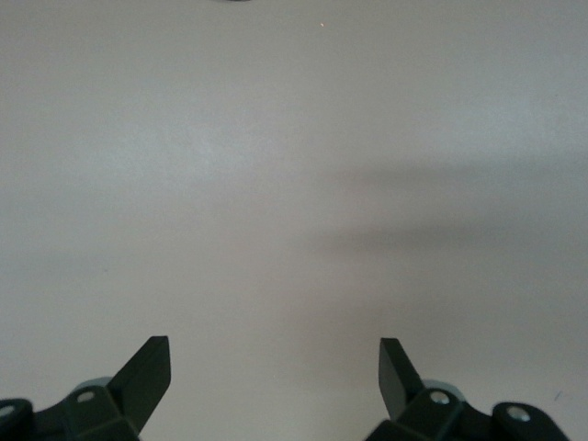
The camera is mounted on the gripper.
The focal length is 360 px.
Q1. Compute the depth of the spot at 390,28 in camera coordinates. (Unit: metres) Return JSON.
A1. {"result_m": 0.49}

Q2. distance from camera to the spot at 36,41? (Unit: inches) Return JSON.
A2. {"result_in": 20}

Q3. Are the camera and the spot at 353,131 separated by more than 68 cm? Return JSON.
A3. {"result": false}

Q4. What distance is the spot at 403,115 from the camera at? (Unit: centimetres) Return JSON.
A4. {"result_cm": 50}

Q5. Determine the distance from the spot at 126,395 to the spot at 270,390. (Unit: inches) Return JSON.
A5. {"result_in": 21}

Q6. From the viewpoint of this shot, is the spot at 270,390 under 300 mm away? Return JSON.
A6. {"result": false}

